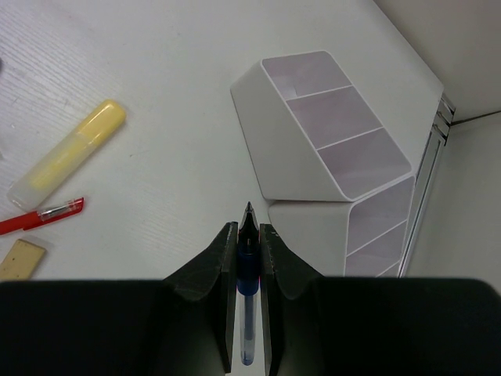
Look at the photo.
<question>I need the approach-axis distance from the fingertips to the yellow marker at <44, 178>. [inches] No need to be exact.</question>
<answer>3 in.</answer>
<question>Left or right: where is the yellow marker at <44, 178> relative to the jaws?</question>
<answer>Left.</answer>
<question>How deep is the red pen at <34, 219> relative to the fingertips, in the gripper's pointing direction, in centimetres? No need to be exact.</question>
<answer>6 cm.</answer>
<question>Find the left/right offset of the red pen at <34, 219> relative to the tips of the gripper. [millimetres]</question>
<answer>Left by 177 mm.</answer>
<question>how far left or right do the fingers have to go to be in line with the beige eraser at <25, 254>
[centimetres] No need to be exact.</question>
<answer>Left by 18 cm.</answer>
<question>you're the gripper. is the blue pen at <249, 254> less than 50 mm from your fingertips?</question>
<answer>Yes.</answer>
